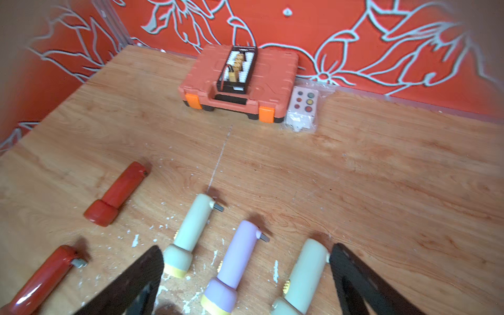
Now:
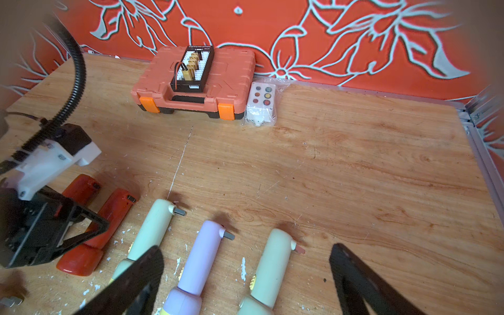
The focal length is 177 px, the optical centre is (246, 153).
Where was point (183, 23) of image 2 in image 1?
[229, 22]
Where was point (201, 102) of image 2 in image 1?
[243, 104]
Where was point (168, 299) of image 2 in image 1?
[209, 287]
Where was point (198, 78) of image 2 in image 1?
[242, 80]
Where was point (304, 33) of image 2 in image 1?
[355, 38]
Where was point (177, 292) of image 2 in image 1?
[217, 282]
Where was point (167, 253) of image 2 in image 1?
[205, 244]
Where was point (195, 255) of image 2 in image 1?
[234, 251]
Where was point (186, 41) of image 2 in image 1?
[230, 39]
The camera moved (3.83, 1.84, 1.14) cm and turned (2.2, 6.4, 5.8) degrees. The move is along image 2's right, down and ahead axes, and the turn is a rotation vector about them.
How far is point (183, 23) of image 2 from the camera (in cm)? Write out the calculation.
Match in image 1: (229, 22)
Lens distortion: small, but non-square pixels can throw off triangulation
Depth ≈ 48.1 cm
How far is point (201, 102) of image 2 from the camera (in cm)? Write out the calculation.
Match in image 1: (243, 104)
Lens distortion: small
With the camera's turn undone = (243, 104) rotated by (-2.2, -6.4, -5.8) degrees = (219, 112)
Shift in x = 219 - 201 = 18 px
Pixels from centre = 219 - 246 = -27 px
Depth = (focal length × move right - pixels from centre × move ahead) / shift = (177 × 3.83 - (-27) × 1.14) / 18 = (677.91 - (-30.78)) / 18 = 708.69 / 18 = 39.4 cm
